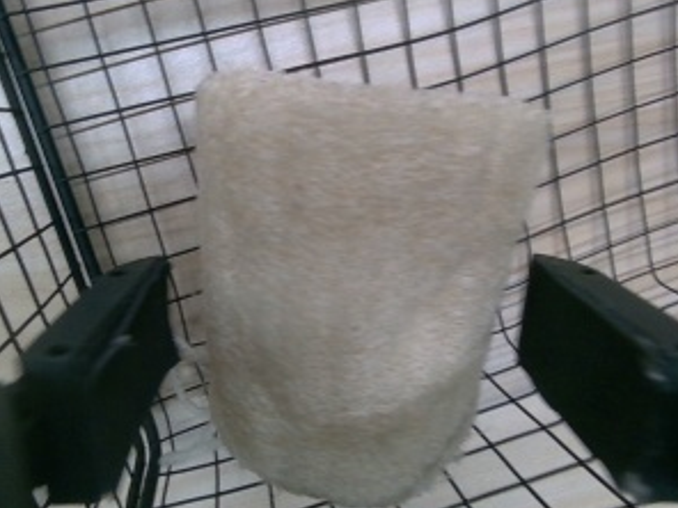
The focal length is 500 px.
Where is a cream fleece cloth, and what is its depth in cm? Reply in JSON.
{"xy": [351, 289], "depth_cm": 7.9}
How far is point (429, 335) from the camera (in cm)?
8.2
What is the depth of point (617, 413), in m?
0.071
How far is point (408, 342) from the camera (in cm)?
8.1
